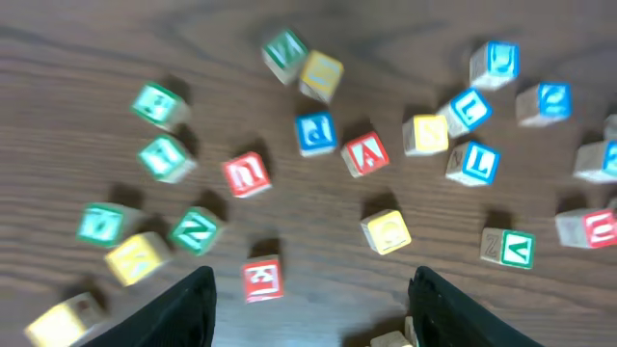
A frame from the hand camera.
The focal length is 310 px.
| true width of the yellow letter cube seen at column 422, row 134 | 38 millimeters |
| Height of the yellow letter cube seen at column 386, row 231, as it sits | 30 millimeters |
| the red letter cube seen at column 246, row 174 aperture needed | 32 millimeters |
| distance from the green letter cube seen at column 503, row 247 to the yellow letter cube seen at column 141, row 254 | 304 millimeters |
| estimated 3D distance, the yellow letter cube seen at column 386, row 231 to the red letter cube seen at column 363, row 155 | 67 millimeters |
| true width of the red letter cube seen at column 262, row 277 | 29 millimeters |
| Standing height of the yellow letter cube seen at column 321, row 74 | 31 millimeters |
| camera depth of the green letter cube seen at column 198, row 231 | 254 millimeters |
